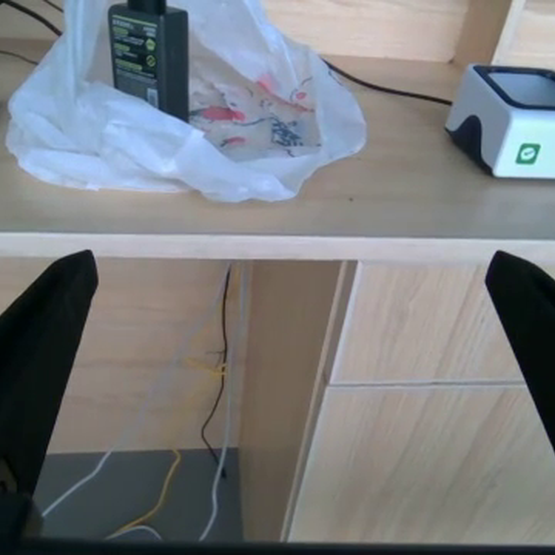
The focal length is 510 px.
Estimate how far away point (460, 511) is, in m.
0.598
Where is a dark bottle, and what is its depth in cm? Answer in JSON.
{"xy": [147, 25], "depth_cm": 40.6}
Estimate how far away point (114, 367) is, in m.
1.062
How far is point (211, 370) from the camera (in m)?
1.073
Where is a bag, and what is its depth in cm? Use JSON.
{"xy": [278, 122], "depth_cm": 49.1}
